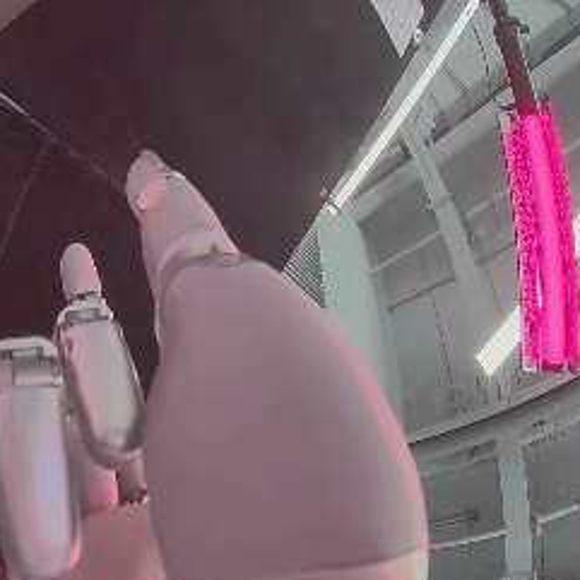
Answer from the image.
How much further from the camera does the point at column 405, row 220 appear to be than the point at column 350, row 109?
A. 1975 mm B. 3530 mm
A.
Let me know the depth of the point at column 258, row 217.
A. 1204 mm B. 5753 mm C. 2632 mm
A.
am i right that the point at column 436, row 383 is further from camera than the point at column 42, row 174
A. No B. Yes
B.
